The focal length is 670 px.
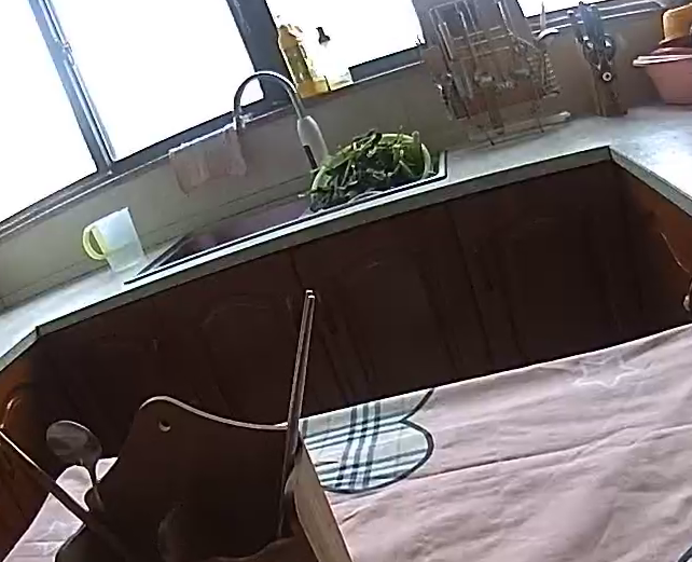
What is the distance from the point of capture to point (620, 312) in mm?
1340

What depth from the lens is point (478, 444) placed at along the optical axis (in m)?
0.526

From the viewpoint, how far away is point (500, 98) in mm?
1600

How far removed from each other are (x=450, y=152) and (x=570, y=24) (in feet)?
1.569

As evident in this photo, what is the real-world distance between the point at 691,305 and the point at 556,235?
1.375 ft

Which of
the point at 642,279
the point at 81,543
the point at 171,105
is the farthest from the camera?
the point at 171,105

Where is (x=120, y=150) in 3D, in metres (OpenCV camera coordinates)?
(-0.768, -0.476, 2.192)

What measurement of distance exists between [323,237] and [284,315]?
206 mm

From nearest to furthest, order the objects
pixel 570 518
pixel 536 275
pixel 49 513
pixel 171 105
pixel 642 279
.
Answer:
pixel 570 518 → pixel 49 513 → pixel 642 279 → pixel 536 275 → pixel 171 105

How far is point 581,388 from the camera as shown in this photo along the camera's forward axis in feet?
1.821

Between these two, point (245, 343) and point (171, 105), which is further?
point (171, 105)

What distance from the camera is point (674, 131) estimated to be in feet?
3.970

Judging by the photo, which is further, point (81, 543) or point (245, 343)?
point (245, 343)

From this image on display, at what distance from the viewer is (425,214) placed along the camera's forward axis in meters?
1.353

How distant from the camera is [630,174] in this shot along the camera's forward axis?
1.135 m

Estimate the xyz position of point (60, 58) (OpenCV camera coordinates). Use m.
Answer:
(-0.960, -0.814, 2.079)

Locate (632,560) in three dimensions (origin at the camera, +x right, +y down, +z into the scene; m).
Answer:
(0.178, 0.161, 0.352)

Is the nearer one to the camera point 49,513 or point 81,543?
point 81,543

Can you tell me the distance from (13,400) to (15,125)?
48.40 inches

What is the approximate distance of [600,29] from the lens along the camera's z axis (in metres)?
1.491

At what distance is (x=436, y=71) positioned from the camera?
5.250 ft

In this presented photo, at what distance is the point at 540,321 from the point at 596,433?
92.9cm

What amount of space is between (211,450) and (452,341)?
1129 millimetres
